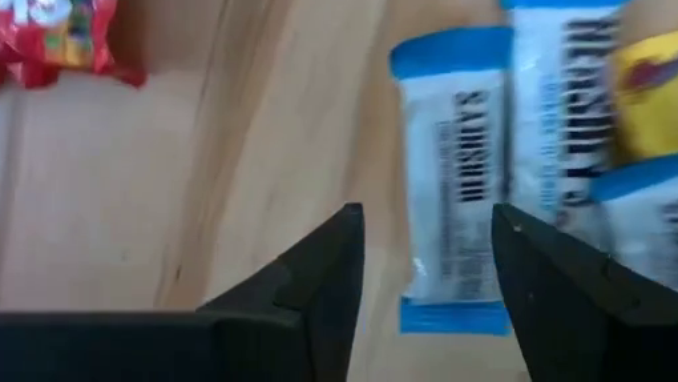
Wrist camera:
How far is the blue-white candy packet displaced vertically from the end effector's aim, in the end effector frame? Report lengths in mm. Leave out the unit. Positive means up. 10
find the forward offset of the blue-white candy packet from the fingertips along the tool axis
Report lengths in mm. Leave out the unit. 15
